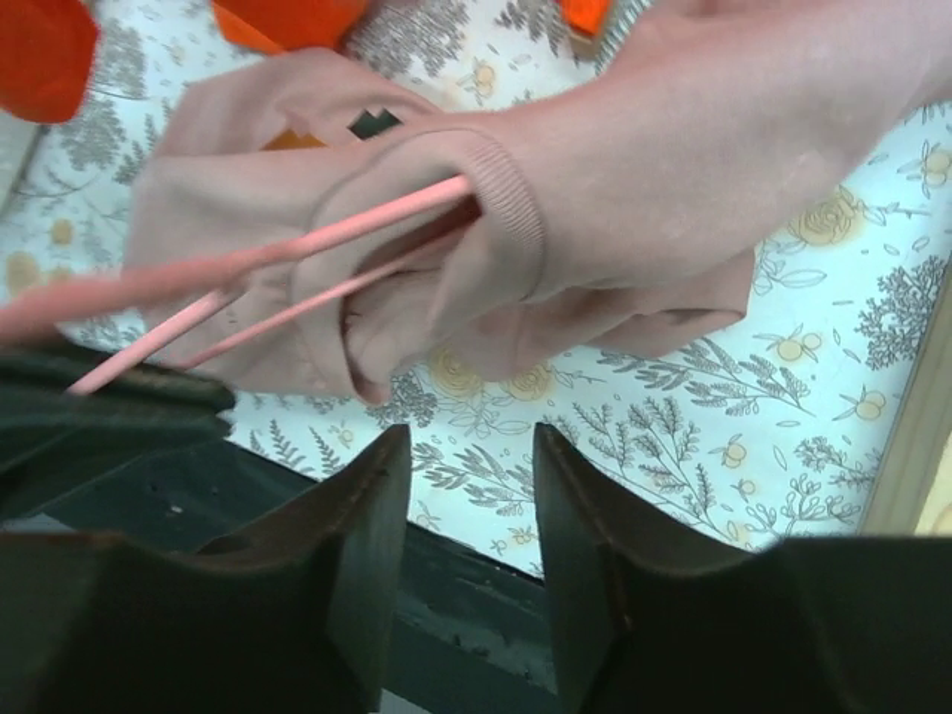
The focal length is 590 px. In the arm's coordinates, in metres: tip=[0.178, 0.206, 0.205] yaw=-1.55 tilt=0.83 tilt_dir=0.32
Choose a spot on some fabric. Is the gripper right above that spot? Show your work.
Fabric: pixel (48, 36)
Spot straight below the gripper: (579, 367)
Offset right in the picture ≈ -0.152 m
Offset up in the picture ≈ 0.123 m
Picture right, in the arm's axes = (cos(yaw), sin(yaw)) = (cos(-1.55), sin(-1.55)) = (0.021, -1.000)
Picture up, in the arm's axes = (-sin(yaw), cos(yaw)) = (1.000, 0.021)
Move = offset right · picture right + offset up · picture up = -0.152 · (0.021, -1.000) + 0.123 · (1.000, 0.021) = (0.120, 0.155) m
Target = tip + move = (0.178, 0.206) + (0.120, 0.155) = (0.298, 0.361) m
Distance to move = √(0.120² + 0.155²) = 0.196 m
Lined up (within 0.02 m)? 0.196 ≥ 0.02, so no
